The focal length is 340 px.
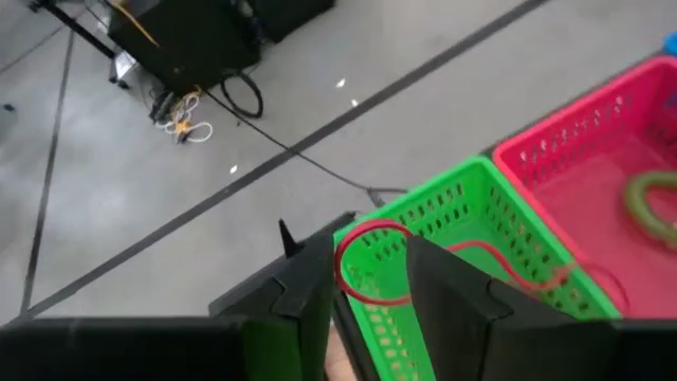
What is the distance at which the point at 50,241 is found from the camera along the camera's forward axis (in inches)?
86.43

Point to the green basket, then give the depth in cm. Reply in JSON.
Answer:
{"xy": [464, 233], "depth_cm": 24.5}

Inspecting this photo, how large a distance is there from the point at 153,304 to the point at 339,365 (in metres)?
1.57

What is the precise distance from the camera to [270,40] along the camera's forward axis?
2254 millimetres

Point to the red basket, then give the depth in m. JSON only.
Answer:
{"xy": [592, 181], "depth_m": 0.229}

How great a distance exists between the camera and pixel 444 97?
4.958 feet

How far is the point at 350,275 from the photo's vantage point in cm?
21.8

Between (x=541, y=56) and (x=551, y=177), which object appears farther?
(x=541, y=56)

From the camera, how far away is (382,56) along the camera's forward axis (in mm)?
1779

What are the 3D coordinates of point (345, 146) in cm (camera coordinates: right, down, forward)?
(1.9, -22.0, 160.5)

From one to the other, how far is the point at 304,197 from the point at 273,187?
0.19 metres

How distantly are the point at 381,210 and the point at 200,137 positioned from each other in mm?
2095

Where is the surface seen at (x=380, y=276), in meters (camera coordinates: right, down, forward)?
(0.029, 0.061, 0.253)

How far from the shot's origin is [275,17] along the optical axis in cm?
210.8

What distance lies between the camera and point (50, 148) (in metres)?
2.82

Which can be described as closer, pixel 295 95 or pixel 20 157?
pixel 295 95

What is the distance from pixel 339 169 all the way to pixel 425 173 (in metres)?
0.39

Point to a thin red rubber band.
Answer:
(364, 264)

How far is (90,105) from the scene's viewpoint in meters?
2.88

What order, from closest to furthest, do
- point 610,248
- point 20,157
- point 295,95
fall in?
1. point 610,248
2. point 295,95
3. point 20,157

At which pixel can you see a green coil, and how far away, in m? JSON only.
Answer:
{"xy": [651, 206], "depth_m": 0.208}
